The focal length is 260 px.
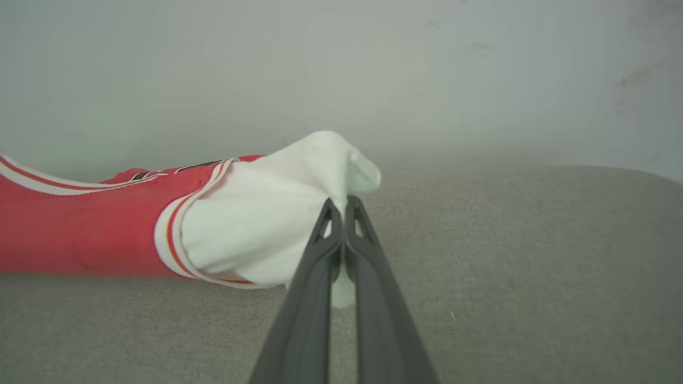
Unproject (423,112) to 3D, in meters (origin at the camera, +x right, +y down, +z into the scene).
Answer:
(0.118, -0.107, 0.366)

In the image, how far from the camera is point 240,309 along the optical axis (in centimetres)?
19.2

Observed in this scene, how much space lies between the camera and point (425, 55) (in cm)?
31.3

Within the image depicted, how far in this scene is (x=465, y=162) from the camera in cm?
42.5

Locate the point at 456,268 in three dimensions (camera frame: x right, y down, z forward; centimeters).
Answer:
(9.0, 6.2, 20.0)

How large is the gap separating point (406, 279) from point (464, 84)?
269mm

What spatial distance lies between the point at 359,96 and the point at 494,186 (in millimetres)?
201

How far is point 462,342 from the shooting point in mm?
164

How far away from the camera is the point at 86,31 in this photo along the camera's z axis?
305 mm

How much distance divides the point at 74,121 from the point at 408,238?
0.540 meters

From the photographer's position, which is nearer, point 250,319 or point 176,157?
point 250,319

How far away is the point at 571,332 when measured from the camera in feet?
0.533

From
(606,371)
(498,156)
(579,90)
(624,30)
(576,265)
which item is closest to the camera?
(606,371)

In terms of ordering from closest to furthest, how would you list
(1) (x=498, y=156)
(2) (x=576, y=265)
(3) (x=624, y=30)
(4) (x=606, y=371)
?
(4) (x=606, y=371) → (2) (x=576, y=265) → (3) (x=624, y=30) → (1) (x=498, y=156)

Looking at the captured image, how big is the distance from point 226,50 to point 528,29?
0.355 metres

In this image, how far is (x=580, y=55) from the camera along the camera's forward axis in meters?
0.299

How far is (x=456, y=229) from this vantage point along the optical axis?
227mm

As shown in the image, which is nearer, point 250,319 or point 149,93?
point 250,319

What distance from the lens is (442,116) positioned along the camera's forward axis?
1.208 feet

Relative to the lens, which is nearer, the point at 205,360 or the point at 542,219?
the point at 205,360

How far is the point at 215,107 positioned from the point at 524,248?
40.6 cm

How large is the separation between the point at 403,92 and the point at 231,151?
0.941 ft

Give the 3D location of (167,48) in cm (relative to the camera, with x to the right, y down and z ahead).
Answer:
(-21.5, -17.6, 31.9)
